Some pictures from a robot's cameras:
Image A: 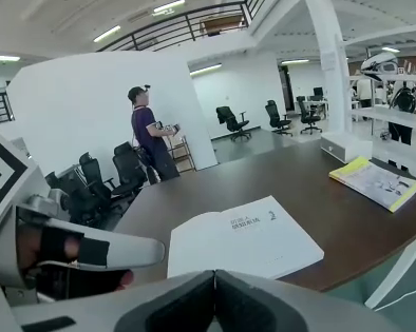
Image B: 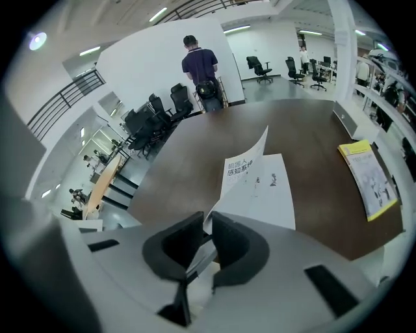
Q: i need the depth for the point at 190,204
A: It's roughly 294 mm from the lens.
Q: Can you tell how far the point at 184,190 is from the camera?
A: 337 mm or so.
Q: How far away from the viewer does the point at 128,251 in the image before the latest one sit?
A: Its depth is about 104 mm.
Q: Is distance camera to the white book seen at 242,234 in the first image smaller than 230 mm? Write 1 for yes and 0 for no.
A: 0
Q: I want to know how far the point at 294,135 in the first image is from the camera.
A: Approximately 3897 mm.
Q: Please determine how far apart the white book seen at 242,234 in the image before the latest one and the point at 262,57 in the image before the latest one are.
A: About 5584 mm.
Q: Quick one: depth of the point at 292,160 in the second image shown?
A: Maybe 241 mm.
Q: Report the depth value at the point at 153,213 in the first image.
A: Maybe 623 mm.
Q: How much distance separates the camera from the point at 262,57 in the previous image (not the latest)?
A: 4392 mm, roughly.
